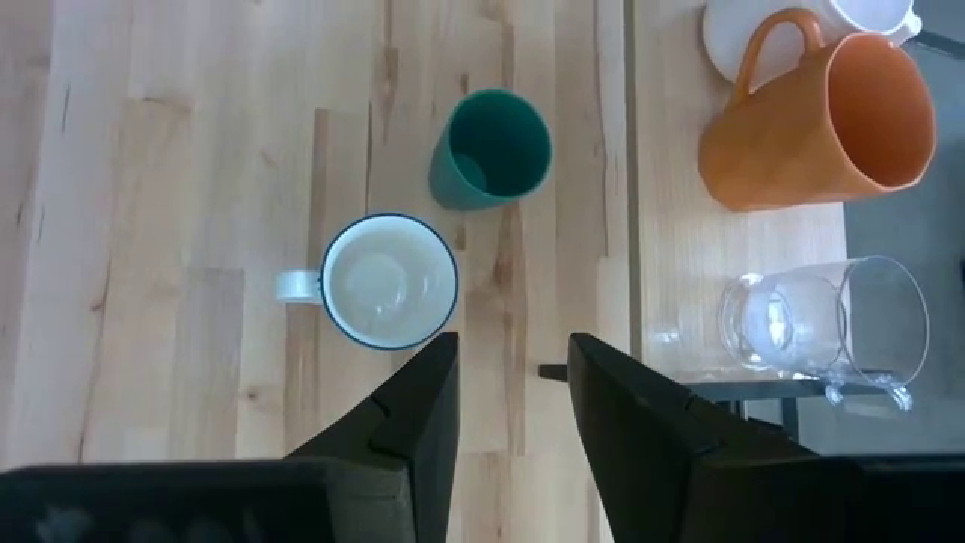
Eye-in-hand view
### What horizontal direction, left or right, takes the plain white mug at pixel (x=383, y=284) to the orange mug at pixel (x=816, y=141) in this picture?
Right.

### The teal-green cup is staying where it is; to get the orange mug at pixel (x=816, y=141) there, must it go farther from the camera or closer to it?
Farther.

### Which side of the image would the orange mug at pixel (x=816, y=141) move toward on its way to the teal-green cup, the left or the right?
Left.

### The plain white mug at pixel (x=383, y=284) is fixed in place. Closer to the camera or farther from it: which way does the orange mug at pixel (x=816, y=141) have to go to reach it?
Farther.

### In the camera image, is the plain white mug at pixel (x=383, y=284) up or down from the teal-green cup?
Down.

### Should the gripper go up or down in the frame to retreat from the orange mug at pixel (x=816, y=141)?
Down.

